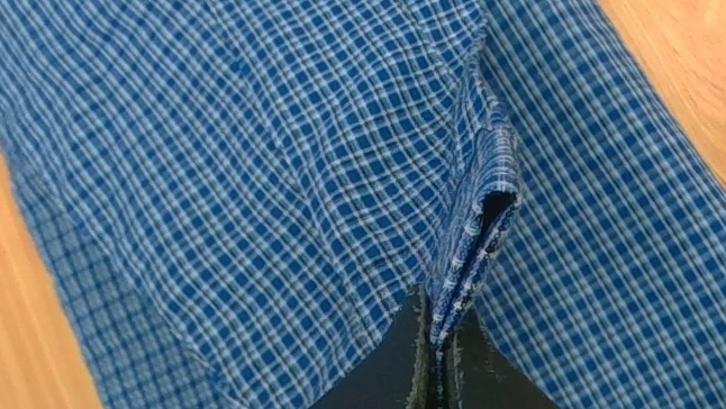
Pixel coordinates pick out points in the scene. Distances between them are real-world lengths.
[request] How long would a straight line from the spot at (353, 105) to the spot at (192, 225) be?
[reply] 3.1 inches.
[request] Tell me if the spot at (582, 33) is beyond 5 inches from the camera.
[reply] Yes.
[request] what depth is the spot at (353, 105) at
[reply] 10.2 inches.
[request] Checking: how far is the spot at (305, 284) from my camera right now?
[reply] 10.5 inches.
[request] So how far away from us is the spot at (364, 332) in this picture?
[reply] 10.0 inches.
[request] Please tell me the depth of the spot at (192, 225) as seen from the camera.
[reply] 11.2 inches.
